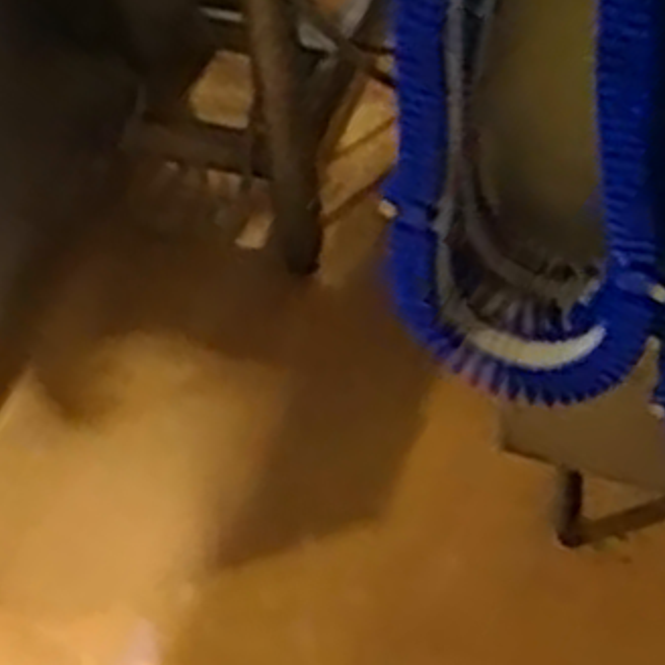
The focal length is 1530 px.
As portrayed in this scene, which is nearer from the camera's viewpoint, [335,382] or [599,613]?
[599,613]

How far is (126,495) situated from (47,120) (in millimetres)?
374

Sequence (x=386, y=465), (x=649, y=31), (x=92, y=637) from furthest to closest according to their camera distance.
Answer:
(x=386, y=465), (x=92, y=637), (x=649, y=31)

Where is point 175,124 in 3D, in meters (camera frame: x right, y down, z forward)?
(-0.170, -0.225, 1.678)

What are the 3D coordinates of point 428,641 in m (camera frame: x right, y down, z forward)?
(0.090, 0.289, 1.423)

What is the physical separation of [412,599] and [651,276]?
2.152 ft

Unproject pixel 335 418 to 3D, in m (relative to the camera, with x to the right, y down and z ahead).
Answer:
(0.004, 0.093, 1.649)

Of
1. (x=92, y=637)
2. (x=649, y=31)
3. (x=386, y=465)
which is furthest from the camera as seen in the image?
(x=386, y=465)

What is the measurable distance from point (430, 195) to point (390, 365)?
73.8 centimetres

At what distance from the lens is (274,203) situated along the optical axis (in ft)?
5.520

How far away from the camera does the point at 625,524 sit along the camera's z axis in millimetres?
1465

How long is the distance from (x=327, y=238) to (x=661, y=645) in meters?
0.576

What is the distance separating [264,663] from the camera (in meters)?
1.401

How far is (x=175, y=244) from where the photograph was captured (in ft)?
5.744

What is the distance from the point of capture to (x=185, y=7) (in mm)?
1529

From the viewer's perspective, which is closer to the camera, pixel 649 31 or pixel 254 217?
pixel 649 31

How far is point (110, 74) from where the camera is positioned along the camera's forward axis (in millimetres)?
1517

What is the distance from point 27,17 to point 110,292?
382 mm

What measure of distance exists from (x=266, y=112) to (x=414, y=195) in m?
0.685

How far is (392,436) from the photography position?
1.622 meters

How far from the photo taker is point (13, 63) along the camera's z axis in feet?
4.928

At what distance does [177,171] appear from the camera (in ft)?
5.671

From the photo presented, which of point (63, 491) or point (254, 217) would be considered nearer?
point (63, 491)
